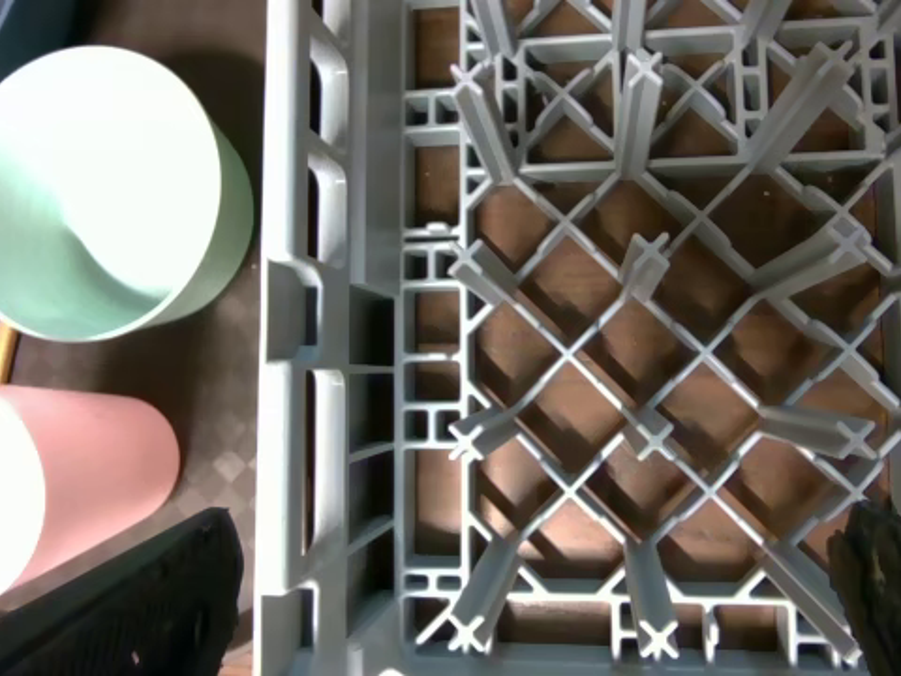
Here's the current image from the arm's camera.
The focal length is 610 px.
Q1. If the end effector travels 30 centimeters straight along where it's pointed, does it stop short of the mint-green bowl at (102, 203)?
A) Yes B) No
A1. B) No

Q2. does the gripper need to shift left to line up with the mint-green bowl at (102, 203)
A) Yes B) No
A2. A) Yes

